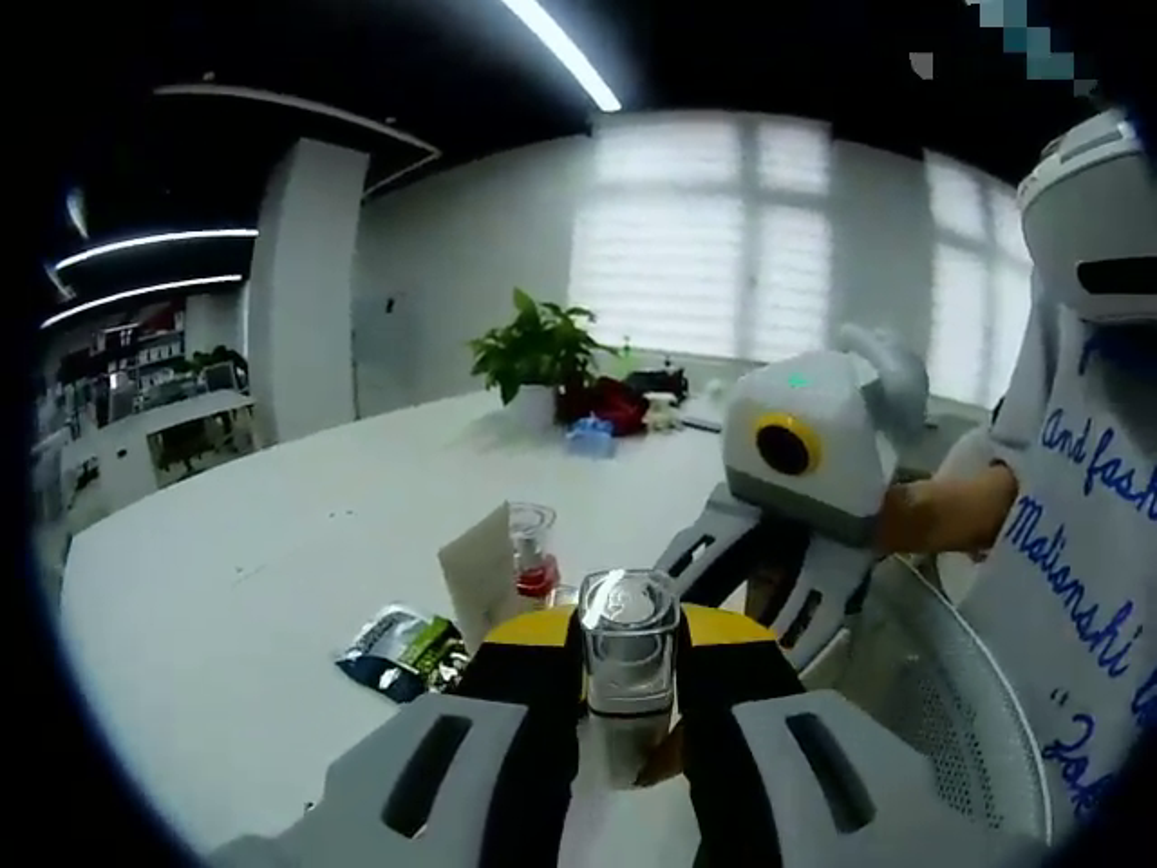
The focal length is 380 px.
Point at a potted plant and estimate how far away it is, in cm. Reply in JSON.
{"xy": [539, 357], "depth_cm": 91.1}
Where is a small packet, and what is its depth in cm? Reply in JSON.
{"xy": [404, 655], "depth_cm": 27.5}
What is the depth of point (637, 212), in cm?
212.1
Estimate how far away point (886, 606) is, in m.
0.201
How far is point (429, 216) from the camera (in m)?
2.476
